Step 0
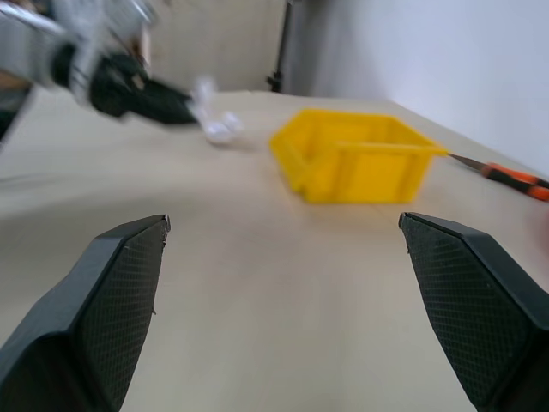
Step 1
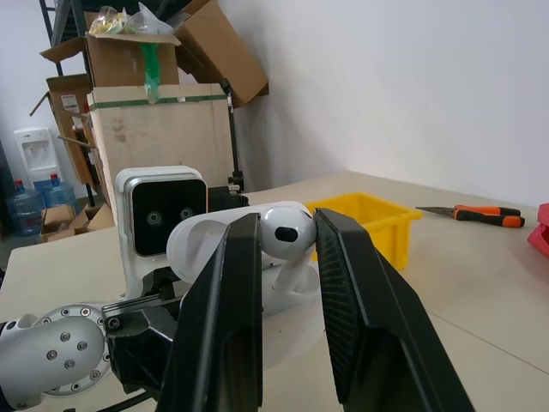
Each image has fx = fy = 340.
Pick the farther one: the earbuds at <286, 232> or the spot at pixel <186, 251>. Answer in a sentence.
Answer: That would be the spot at pixel <186, 251>.
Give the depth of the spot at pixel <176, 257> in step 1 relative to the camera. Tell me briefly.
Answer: About 4.9 inches.
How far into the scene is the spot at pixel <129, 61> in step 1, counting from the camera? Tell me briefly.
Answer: Close to 37.3 inches.
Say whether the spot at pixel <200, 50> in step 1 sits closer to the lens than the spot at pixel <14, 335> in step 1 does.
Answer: no
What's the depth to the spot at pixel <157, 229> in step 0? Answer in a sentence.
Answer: That's 3.7 inches.
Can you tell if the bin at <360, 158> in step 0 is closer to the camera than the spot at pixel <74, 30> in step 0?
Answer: no
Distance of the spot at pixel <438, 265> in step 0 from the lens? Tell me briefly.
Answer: Maybe 3.2 inches.
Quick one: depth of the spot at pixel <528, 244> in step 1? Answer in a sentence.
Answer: Its depth is about 19.5 inches.
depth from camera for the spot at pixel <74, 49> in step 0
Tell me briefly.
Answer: Around 11.1 inches.
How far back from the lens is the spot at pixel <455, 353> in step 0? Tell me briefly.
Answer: Close to 2.9 inches.
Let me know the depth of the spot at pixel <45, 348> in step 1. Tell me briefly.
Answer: Roughly 8.2 inches.
